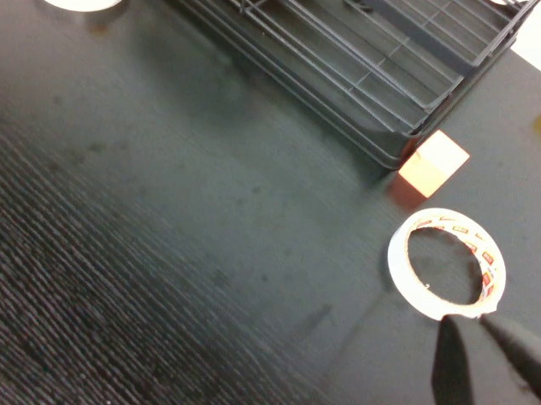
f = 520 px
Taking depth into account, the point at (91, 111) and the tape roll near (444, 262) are thirty-two centimetres apart.
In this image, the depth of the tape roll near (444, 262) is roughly forty-five centimetres.
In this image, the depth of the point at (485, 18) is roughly sixty-three centimetres.
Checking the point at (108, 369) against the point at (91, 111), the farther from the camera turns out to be the point at (91, 111).
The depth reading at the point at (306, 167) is forty-six centimetres.
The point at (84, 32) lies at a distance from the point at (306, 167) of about twenty-three centimetres.
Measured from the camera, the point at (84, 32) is forty-seven centimetres away.
